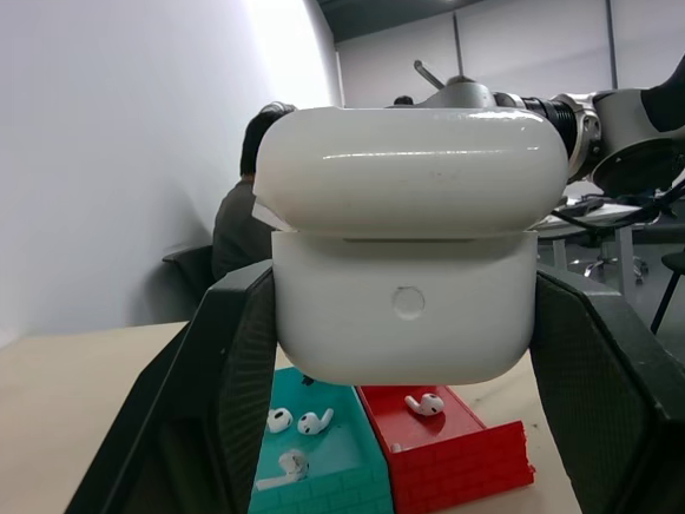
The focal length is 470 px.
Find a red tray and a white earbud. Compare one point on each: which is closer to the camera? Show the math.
Red tray: pixel (449, 460), depth: about 22.2 cm
White earbud: pixel (308, 424), depth: about 33.3 cm
Compare the depths: 22.2 < 33.3
Closer: red tray
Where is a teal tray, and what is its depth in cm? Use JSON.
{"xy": [344, 492], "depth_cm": 22.5}
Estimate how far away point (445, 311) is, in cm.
8.4
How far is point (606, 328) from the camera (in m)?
0.067
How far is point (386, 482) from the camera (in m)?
0.226
